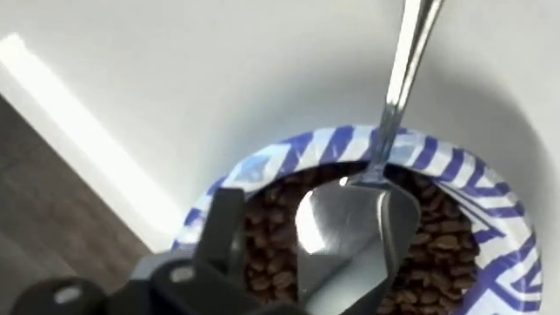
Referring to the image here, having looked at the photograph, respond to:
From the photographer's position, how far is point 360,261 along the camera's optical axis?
258 millimetres

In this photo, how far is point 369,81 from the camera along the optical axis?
25.3 centimetres

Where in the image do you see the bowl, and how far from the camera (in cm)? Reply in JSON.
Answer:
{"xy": [506, 285], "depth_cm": 25.9}

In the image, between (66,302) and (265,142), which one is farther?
(265,142)

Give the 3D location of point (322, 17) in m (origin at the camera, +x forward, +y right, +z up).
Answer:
(0.242, 0.016, 0.053)

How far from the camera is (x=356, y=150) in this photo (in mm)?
229

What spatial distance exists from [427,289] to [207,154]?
0.113 meters

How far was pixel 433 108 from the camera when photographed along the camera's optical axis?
25.8 cm

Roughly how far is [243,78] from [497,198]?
107mm

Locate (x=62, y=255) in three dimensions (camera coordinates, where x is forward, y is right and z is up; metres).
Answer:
(1.243, -0.419, -0.188)

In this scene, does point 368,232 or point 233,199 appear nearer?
point 233,199

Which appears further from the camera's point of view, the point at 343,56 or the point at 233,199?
the point at 343,56

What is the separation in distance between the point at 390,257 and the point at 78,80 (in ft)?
0.470

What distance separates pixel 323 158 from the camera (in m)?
0.232

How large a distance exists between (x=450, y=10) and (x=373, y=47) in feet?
0.105

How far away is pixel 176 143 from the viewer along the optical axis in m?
0.267

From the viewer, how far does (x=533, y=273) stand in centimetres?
24.8

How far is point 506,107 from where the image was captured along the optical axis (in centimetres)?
25.7
